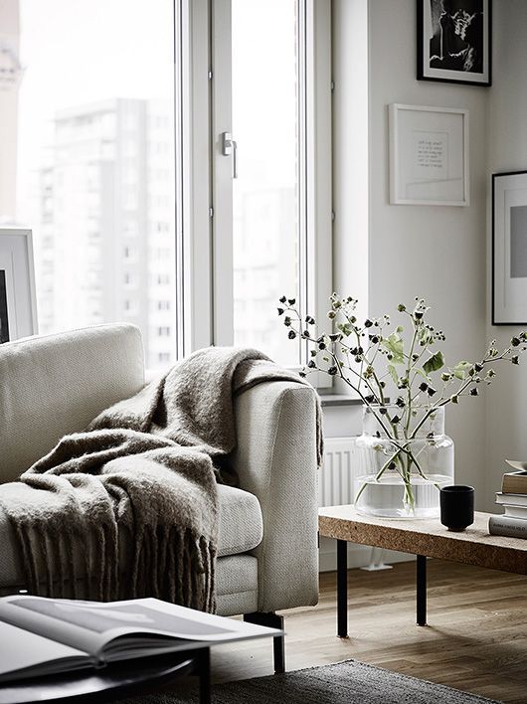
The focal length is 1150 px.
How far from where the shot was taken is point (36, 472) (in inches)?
119

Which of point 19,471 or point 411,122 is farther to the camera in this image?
point 411,122

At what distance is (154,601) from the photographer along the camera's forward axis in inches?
72.9

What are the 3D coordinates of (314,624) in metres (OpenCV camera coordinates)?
(0.16, 0.84, 3.52)

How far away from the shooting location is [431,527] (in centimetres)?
299

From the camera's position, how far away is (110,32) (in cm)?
409

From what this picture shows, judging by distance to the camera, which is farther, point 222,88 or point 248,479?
point 222,88

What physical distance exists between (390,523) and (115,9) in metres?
2.16

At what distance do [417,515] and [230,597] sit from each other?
1.98ft

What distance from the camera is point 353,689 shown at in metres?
2.77

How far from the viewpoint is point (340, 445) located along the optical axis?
437 cm

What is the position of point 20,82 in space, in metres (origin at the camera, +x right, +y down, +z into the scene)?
(-0.83, -0.92, 3.90)

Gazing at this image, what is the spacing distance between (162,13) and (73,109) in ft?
1.74

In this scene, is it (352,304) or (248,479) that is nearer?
(248,479)

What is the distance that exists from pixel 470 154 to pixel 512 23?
55cm

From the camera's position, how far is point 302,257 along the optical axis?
460cm

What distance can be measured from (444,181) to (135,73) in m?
1.33

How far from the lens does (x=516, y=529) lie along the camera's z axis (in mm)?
2826

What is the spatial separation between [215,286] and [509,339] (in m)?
1.25

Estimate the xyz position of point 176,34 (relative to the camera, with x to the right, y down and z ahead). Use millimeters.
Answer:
(-320, -1169, 4227)

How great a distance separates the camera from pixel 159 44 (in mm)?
4203
